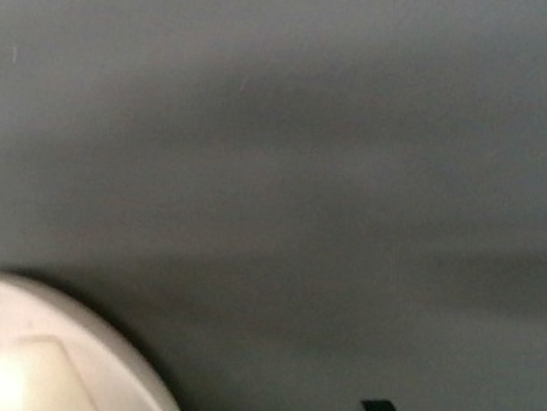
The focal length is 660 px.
Determine whether the spot at <116, 399> or the spot at <523, 195> is closer to the camera. -> The spot at <523, 195>.
how far away is the spot at <86, 12> from the camera in this shot -> 9.6 inches.
Please identify which of the spot at <84, 212> and the spot at <495, 0> is nearest the camera. -> The spot at <495, 0>.
how far away is the spot at <529, 323> from the spot at <84, 212> -> 7.4 inches.
